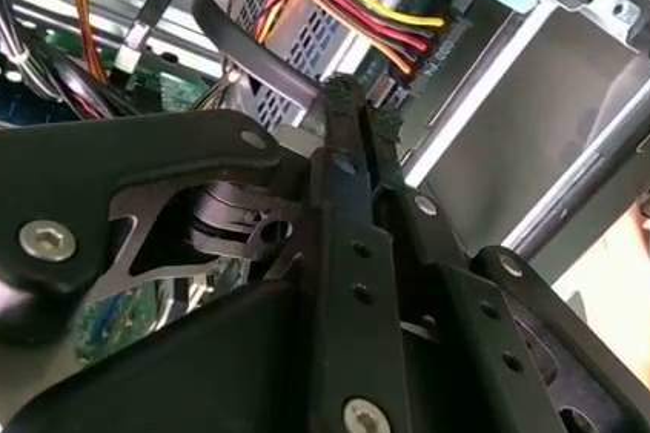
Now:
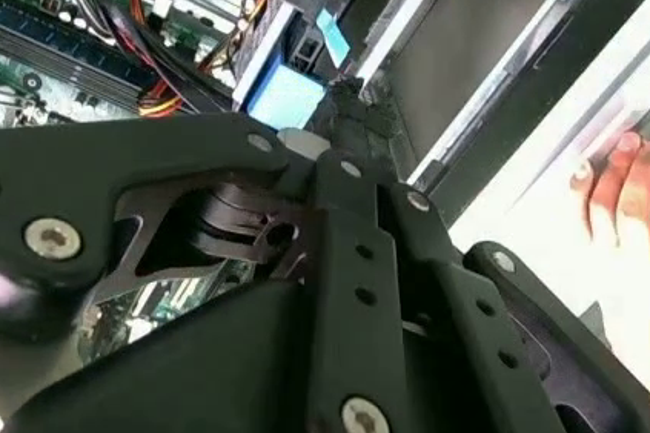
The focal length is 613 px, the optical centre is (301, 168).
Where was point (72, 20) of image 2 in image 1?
[4, 74]
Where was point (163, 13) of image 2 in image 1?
[130, 67]
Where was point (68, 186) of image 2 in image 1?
on the gripper
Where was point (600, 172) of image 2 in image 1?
hidden
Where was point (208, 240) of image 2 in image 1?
on the gripper
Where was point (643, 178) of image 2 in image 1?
hidden
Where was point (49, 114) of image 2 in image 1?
out of view
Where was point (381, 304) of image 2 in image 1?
on the gripper
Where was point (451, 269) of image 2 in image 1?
on the gripper
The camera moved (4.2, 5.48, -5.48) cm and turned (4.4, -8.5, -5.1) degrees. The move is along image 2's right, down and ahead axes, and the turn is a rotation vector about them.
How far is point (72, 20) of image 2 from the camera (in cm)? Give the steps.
Same point in image 1: (4, 74)
Lens distortion: small
Without the rotation = (4, 74) rotated by (-4.4, 8.5, 5.1) degrees = (118, 105)
Shift in y = 105 − 20 = 85 px
Pixels from centre = 105 − 168 = -63 px
Depth = (focal length × move down − pixels from centre × move ahead) ÷ shift = (613 × 5.48 − (-63) × (-5.48)) ÷ 85 = (3359.24 − 345.24) ÷ 85 = 3014 ÷ 85 = 35.5 cm
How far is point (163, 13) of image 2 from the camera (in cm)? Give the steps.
Same point in image 1: (130, 67)
Lens distortion: small
Without the rotation = (130, 67) rotated by (-4.4, 8.5, 5.1) degrees = (233, 107)
Shift in y = 107 − 13 = 94 px
Pixels from centre = 107 − 168 = -61 px
Depth = (focal length × move down − pixels from centre × move ahead) ÷ shift = (613 × 5.48 − (-61) × (-5.48)) ÷ 94 = (3359.24 − 334.28) ÷ 94 = 3024.96 ÷ 94 = 32.2 cm
